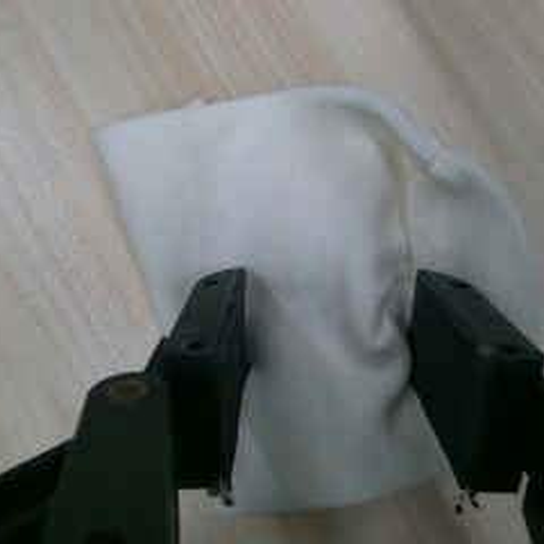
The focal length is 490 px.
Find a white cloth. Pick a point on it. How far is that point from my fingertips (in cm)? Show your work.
Where the fingertips would meet: at (319, 300), depth ≈ 11.2 cm
White cloth: at (295, 184), depth ≈ 11.2 cm
Forward = object depth - fingertip depth = 11.2 - 11.2 = 0.0 cm
Right of the fingertips ≈ -0.5 cm
Down from the fingertips ≈ -2.6 cm
Distance = √(forward² + right² + down²) = √(0.0² + (-0.5)² + (-2.6)²) = 2.6 cm
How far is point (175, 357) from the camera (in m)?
0.07
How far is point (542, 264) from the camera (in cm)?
11.3
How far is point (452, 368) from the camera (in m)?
0.08
